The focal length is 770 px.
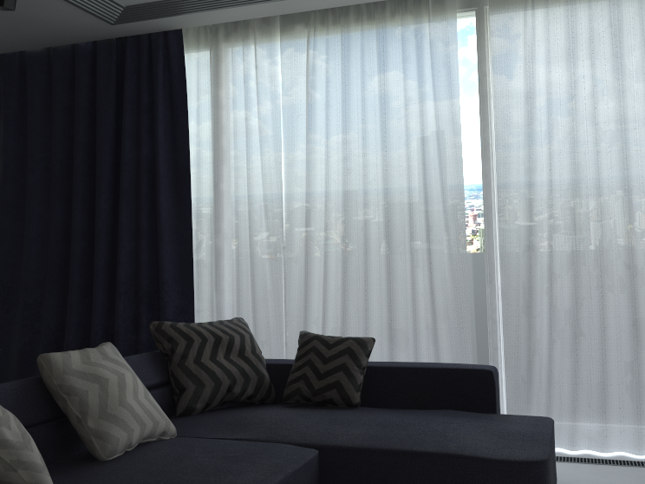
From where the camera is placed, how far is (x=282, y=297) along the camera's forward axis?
15.4 ft

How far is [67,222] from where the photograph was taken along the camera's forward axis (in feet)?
16.9

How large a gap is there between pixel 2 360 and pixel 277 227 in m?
2.20

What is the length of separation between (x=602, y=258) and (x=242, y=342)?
6.34ft

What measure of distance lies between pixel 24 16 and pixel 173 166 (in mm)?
1279

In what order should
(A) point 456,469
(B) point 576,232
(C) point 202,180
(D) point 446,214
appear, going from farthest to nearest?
(C) point 202,180, (D) point 446,214, (B) point 576,232, (A) point 456,469

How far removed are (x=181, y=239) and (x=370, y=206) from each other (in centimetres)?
124

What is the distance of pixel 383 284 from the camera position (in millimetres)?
4538

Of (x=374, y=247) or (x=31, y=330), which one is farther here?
(x=31, y=330)

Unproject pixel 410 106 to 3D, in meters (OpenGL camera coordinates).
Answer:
(0.52, 0.80, -4.50)

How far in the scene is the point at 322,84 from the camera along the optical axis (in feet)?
15.4

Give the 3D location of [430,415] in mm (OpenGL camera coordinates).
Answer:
(485, -777, -3514)

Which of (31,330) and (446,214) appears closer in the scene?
(446,214)

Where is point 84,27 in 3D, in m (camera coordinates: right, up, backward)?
(-1.52, 1.37, -4.78)

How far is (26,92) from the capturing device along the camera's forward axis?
5306 millimetres

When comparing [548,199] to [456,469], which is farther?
[548,199]

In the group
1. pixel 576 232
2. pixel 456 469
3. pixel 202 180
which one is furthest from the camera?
pixel 202 180

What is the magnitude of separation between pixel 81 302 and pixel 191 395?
71.2 inches

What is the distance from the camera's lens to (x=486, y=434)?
3.17 metres

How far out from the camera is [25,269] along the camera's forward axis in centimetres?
518

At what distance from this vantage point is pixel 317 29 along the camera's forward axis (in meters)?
4.68

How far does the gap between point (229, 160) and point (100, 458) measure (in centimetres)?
253

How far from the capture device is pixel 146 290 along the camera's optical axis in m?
4.93
